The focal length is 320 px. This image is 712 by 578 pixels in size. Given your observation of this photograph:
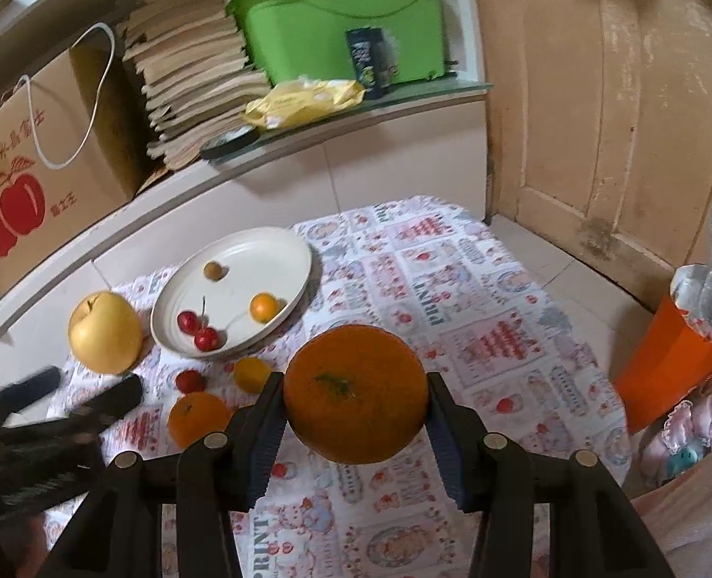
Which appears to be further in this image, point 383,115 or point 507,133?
point 507,133

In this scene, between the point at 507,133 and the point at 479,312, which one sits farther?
the point at 507,133

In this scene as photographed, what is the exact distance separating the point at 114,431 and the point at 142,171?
428 mm

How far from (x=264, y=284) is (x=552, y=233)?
84.4cm

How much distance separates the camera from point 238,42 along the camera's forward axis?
15.96 inches

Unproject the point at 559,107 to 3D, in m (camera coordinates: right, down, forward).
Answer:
(0.507, -0.457, 0.583)

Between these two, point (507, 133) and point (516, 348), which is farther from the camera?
point (507, 133)

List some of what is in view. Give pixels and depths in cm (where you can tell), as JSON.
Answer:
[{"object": "apple carton", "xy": [16, 179]}, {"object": "kumquat", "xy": [251, 374], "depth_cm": 23.4}, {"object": "orange bag", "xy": [668, 361]}, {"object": "printed cloth", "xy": [459, 319], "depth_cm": 25.6}, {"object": "wooden door", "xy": [616, 101]}, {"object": "white plate", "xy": [277, 252], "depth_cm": 36.9}]

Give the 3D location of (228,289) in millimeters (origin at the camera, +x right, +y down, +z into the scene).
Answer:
(-146, 0, 345)

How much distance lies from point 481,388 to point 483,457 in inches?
6.01

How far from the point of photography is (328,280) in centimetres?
32.4

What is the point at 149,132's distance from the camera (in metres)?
0.481

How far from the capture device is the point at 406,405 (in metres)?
0.094

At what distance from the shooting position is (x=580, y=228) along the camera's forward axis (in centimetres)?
71.2

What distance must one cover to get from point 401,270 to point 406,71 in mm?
488

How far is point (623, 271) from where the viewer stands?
0.630 metres

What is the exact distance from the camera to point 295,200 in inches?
20.74

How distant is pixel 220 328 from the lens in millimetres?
303
